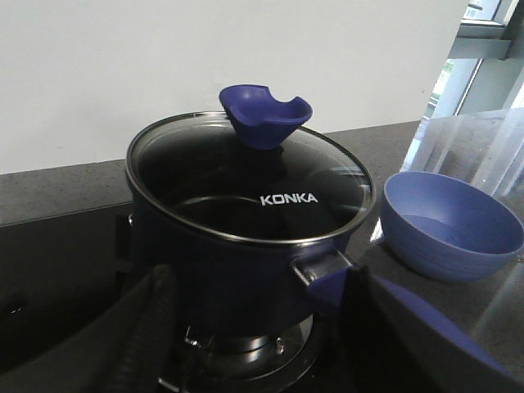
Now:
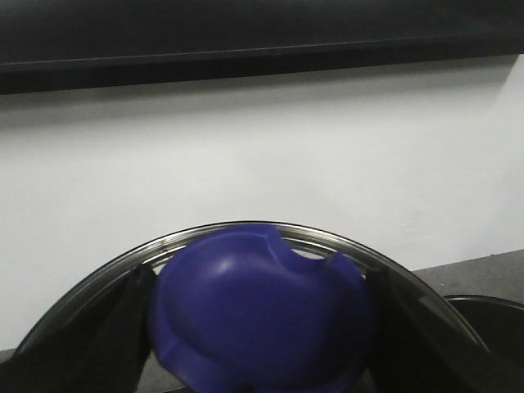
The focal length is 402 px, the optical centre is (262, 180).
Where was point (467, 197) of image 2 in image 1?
[261, 72]
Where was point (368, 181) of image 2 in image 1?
[163, 35]
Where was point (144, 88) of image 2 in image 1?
out of view
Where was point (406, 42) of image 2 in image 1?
out of view
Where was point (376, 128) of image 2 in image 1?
out of view
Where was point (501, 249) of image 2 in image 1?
hidden
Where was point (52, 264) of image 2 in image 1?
out of view
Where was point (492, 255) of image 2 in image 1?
hidden
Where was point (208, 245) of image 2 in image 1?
moved
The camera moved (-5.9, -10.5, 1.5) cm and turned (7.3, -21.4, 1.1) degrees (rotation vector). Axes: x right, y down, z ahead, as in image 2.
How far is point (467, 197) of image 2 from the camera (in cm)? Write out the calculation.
Match in image 1: (261, 72)
Lens distortion: small
With the camera's turn undone = (261, 72) rotated by (-7.3, 21.4, -1.1) degrees = (415, 119)
Disparity in y = 119 - 197 = -78 px
Pixels from centre = 119 - 180 = -61 px
Depth = (focal length * move down - pixels from centre * move ahead) / disparity = (402 * (-10.5) - (-61) * 1.5) / (-78) = (-4221 - (-91.5)) / (-78) = -4129.5 / (-78) = 52.9 cm
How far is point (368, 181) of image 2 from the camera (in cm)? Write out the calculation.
Match in image 1: (163, 35)
Lens distortion: small
With the camera's turn undone = (163, 35) rotated by (-7.3, 21.4, -1.1) degrees = (314, 94)
Disparity in y = 94 - 181 = -87 px
Pixels from centre = 94 - 180 = -86 px
Depth = (focal length * move down - pixels from centre * move ahead) / disparity = (402 * (-10.5) - (-86) * 1.5) / (-87) = (-4221 - (-129)) / (-87) = -4092 / (-87) = 47.0 cm
